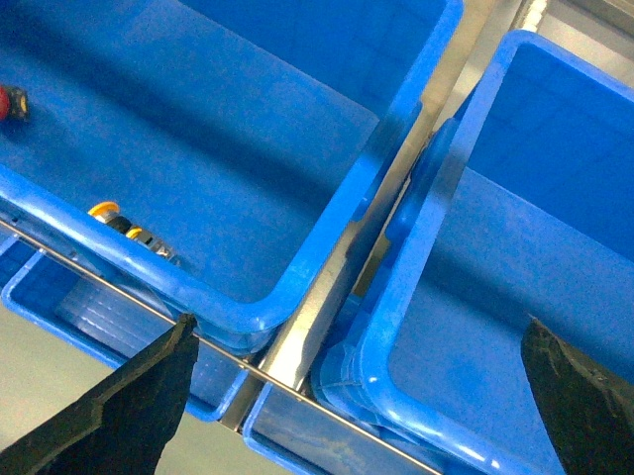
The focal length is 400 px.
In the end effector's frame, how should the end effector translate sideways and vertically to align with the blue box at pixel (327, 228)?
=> 9 millimeters to the left and 27 millimeters down
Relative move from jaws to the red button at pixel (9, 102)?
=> 305 millimeters to the left, 5 millimeters up and 302 millimeters forward
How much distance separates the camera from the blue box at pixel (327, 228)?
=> Approx. 212 millimeters
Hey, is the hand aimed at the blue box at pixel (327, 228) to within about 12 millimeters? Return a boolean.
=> False
